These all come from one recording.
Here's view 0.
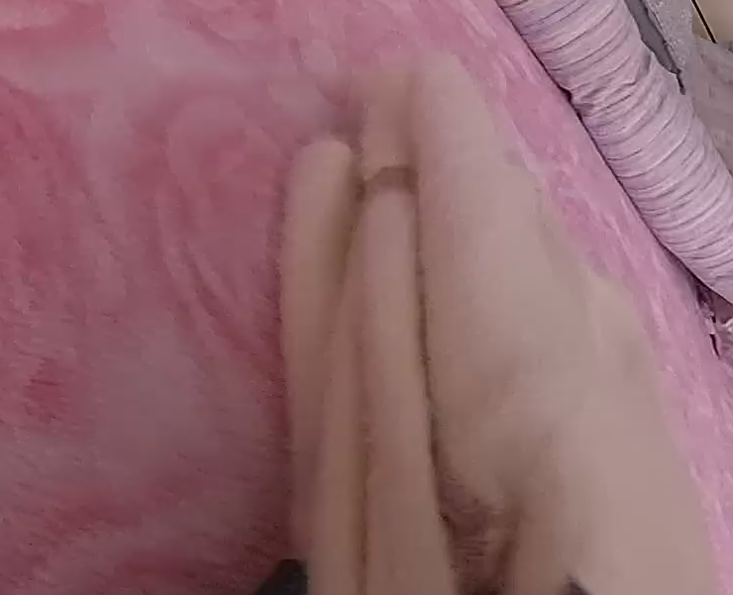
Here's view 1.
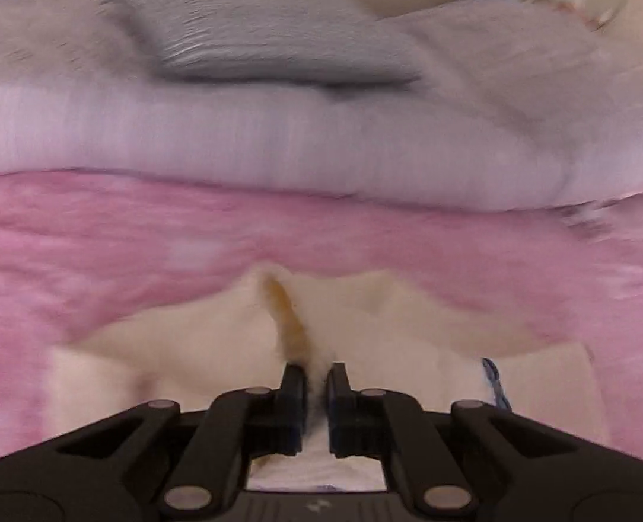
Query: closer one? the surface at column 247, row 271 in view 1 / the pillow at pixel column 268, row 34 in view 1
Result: The surface at column 247, row 271 in view 1
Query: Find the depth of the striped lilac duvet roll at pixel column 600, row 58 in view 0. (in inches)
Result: Roughly 25.1 inches
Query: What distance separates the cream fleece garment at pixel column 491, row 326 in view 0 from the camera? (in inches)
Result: Roughly 6.8 inches
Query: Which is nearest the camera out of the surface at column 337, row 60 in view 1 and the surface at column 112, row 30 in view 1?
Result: The surface at column 112, row 30 in view 1
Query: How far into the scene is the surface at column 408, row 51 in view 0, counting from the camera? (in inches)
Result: Roughly 15.0 inches
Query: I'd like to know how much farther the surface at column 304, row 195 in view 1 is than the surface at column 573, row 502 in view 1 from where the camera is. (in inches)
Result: Roughly 15.9 inches
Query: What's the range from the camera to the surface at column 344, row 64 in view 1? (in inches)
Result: Roughly 18.0 inches
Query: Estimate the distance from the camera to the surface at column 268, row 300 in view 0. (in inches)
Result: Roughly 7.9 inches
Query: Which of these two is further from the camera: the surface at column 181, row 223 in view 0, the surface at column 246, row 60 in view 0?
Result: The surface at column 246, row 60 in view 0
